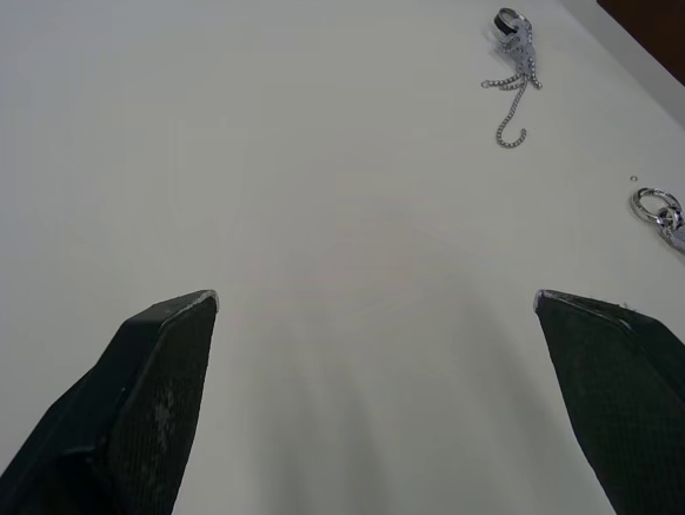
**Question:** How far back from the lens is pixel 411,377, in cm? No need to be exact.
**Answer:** Approximately 17 cm.

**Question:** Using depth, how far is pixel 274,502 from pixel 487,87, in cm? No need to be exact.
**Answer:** Approximately 22 cm.

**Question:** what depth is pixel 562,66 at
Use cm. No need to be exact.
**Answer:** Approximately 26 cm.

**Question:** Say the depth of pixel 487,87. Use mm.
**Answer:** Approximately 252 mm.

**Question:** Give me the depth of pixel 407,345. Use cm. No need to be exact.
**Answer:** Approximately 18 cm.

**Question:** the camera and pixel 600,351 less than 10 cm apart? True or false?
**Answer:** True.

